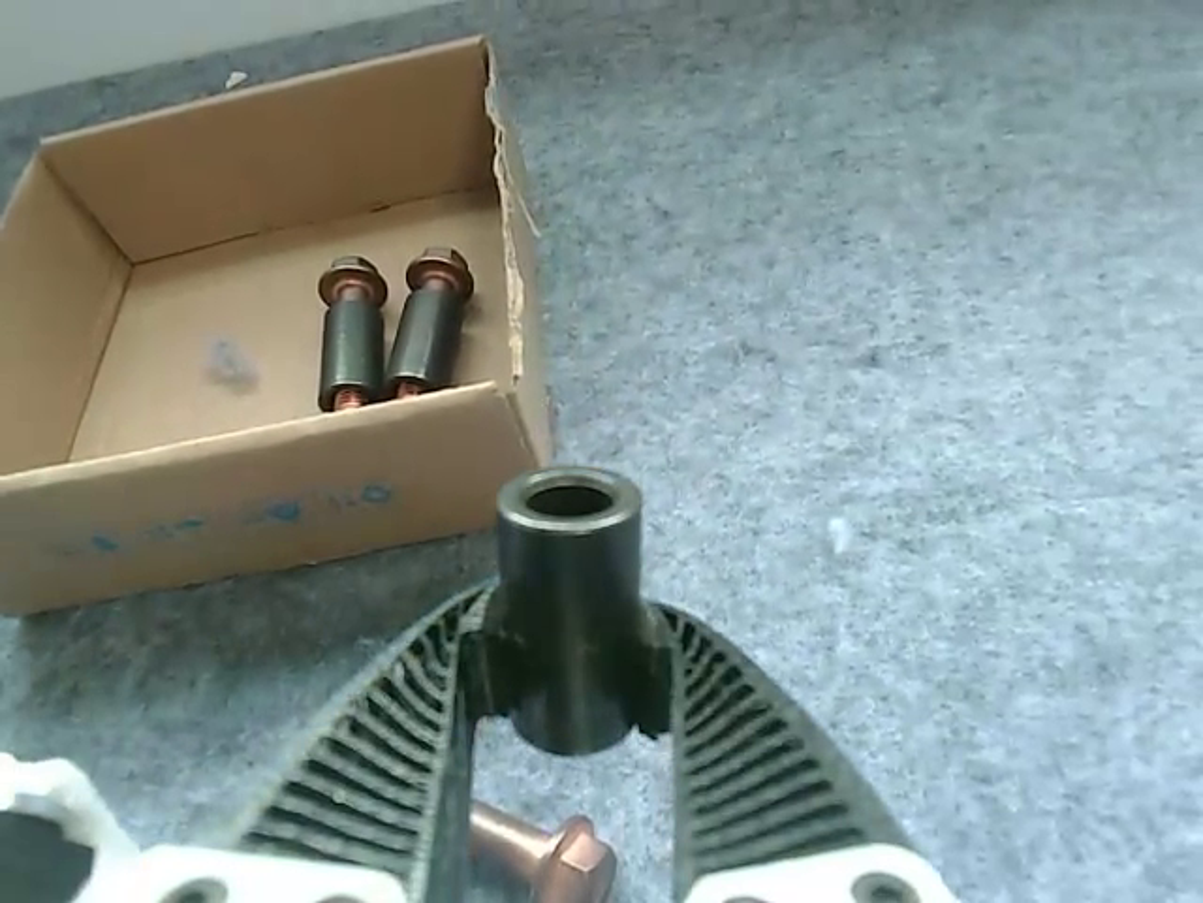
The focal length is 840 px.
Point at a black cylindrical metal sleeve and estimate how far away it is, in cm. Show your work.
Location: (352, 333)
Edges: (322, 352), (382, 352)
Apparent size = 382 - 322 = 60 px
Actual size ≈ 1.7 cm
Depth = focal length · actual size / apparent size = 840 · 1.7 / 60 = 23.8 cm
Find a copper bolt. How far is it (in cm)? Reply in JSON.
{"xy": [566, 866], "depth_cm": 15.7}
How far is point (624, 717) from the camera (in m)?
0.111
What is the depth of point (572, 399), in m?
0.242
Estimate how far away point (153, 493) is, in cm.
18.9
